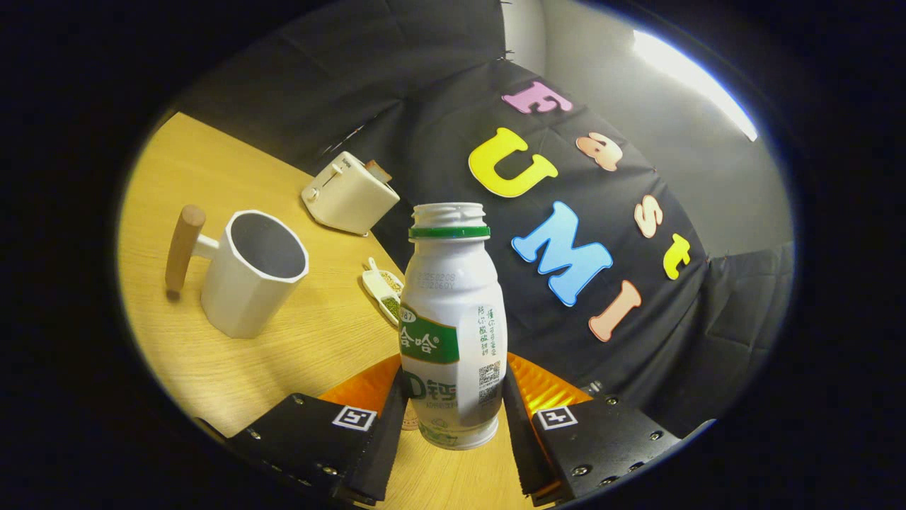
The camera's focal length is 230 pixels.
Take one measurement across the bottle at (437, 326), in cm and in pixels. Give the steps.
Physical size: about 5.1 cm
Endpoints: (400, 326), (507, 326)
Apparent size = 507 - 400 = 107 px
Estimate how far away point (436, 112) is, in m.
0.86
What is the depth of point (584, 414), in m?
0.06
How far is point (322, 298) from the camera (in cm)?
31.7
